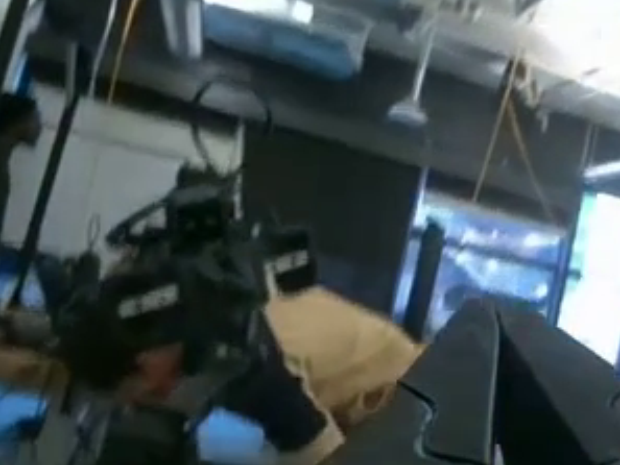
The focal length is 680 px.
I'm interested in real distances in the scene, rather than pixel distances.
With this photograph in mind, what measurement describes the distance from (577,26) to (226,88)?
2531 mm

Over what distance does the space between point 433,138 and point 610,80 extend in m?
1.367

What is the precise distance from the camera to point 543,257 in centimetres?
488.7

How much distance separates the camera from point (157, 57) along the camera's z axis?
508.2 centimetres

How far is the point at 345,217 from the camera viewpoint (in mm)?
4999

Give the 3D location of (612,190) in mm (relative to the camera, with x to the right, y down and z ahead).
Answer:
(2309, -318, 4864)

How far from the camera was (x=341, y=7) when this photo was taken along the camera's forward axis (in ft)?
14.126

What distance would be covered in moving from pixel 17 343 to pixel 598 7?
328.3 centimetres

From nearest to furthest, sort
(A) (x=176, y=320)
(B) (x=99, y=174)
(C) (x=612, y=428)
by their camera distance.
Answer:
(C) (x=612, y=428) < (A) (x=176, y=320) < (B) (x=99, y=174)

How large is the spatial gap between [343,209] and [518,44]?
170.7cm

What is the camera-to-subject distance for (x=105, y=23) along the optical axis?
15.687ft

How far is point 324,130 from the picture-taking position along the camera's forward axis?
199.30 inches

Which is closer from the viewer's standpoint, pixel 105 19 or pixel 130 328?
pixel 130 328

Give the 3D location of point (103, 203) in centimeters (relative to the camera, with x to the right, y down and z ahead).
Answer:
(-128.2, -19.2, 466.7)

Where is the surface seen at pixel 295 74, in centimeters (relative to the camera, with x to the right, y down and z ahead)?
(-8.6, -117.4, 510.1)

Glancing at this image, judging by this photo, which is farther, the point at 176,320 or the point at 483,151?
the point at 483,151

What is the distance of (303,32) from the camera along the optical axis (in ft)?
15.878

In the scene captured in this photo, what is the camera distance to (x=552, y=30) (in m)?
3.953

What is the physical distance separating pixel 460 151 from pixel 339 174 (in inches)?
36.34

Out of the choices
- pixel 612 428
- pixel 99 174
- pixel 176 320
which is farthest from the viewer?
pixel 99 174

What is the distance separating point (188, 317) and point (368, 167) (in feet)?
14.816

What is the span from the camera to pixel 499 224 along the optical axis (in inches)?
194.24

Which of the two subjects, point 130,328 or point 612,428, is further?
point 130,328
